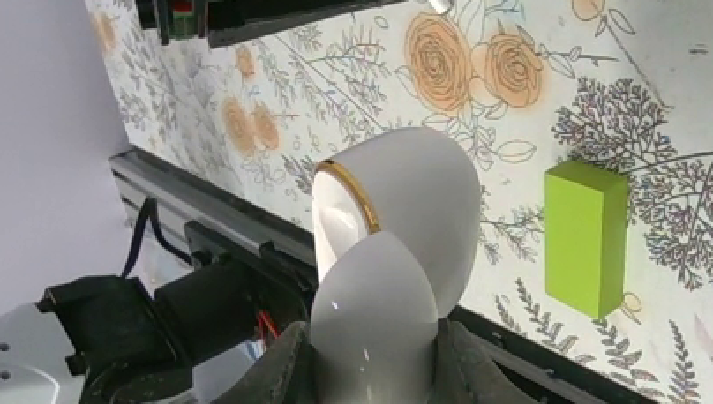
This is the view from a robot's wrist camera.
So is pixel <286, 179> further from the camera than 30 cm, would you say? (yes/no)
Yes
Farther one, pixel <244, 251> or pixel <542, 115>?
pixel <244, 251>
how far away is pixel <189, 337> from pixel <244, 251>
Measure in centimetres. Number only.
7.2
I wonder if pixel <189, 337> is further away from the camera than pixel <392, 6>. (yes/no)
Yes
From where this photo was taken, how far away is pixel <699, 394>? Measure in centimetres. Number only.
24.7
I'm wondering how far pixel <286, 179> is from pixel <242, 212>. Measure in centimetres. Number only.
11.4
Estimate the camera's range to pixel <242, 212>. Measure in centimetres. Number only.
55.9
Any idea how far pixel <542, 115> is from pixel <699, 394>? Measure in centimetres. Number only.
10.8
